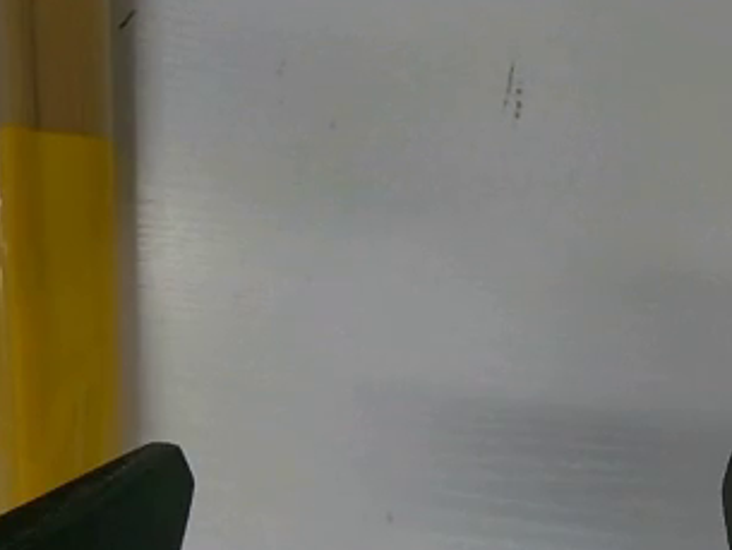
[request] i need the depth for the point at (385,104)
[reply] 29.6 centimetres
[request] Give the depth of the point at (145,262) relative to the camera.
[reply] 29.4 centimetres
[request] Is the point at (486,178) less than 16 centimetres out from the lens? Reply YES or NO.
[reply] NO
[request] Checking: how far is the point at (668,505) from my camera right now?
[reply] 29.7 centimetres
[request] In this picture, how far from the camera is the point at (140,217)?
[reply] 29.4 centimetres
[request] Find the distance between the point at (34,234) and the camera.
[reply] 25.7 centimetres
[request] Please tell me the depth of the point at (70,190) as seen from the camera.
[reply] 26.7 centimetres
